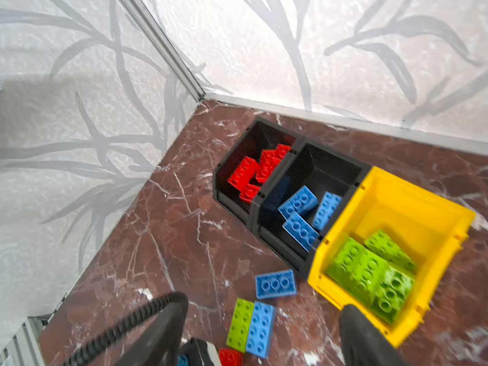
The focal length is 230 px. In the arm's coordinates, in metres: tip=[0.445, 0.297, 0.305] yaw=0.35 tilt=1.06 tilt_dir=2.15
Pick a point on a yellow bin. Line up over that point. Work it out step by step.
Yellow bin: at (409, 203)
Spot straight below the gripper: (336, 328)
Gap right in the picture ≈ 0.125 m
Gap up in the picture ≈ 0.138 m
Picture right, in the arm's axes = (cos(yaw), sin(yaw)) = (cos(0.35), sin(0.35)) = (0.939, 0.343)
Picture up, in the arm's axes = (-sin(yaw), cos(yaw)) = (-0.343, 0.939)
Move = gap right × picture right + gap up × picture up = 0.125 × (0.939, 0.343) + 0.138 × (-0.343, 0.939) = (0.070, 0.172) m
New position = tip + move = (0.445, 0.297) + (0.070, 0.172) = (0.515, 0.469) m
Distance to move = √(0.070² + 0.172²) = 0.186 m
Lined up to begin with (within 0.02 m)? 0.186 ≥ 0.02, so no
